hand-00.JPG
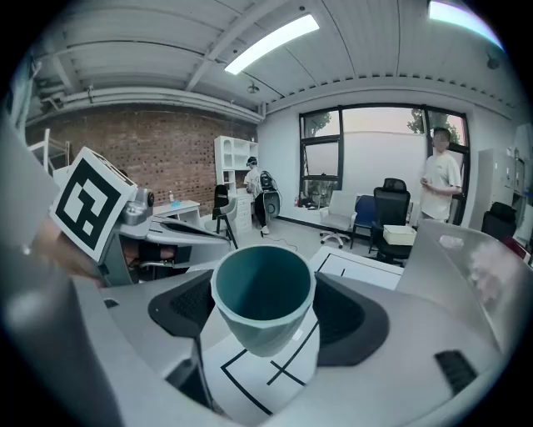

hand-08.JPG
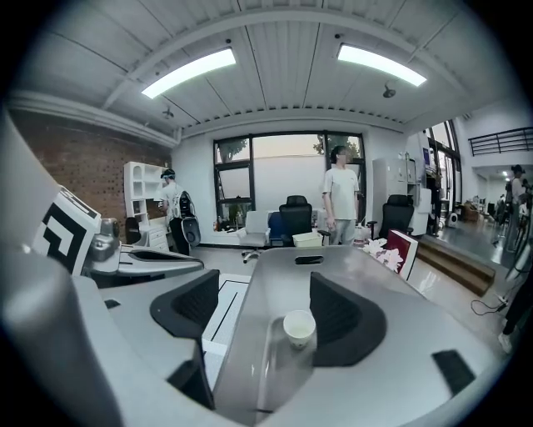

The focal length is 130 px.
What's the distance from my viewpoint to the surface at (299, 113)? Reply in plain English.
The surface at (299, 113) appears at a camera distance of 2.06 m.
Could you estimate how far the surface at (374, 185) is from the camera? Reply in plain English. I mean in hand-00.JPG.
The surface at (374, 185) lies at roughly 1.86 m from the camera.
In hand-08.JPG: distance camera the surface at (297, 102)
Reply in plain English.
In camera coordinates, the surface at (297, 102) has a depth of 1.87 m.
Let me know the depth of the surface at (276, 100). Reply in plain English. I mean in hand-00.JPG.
Relative to the camera, the surface at (276, 100) sits at a depth of 2.33 m.
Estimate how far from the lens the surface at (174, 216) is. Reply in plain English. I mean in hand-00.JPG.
The z-distance from the camera to the surface at (174, 216) is 1.81 m.
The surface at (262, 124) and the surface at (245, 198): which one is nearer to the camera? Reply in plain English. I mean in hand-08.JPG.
The surface at (262, 124) and the surface at (245, 198) differ in depth, and the closer of them is the surface at (262, 124).
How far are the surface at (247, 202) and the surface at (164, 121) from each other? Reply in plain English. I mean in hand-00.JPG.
The distance of the surface at (247, 202) from the surface at (164, 121) is about 2.12 m.
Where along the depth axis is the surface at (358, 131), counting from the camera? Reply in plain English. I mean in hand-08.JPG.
From the lens, the surface at (358, 131) is about 2.15 m away.
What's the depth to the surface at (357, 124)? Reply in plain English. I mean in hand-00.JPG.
The distance from the camera to the surface at (357, 124) is 1.80 m.
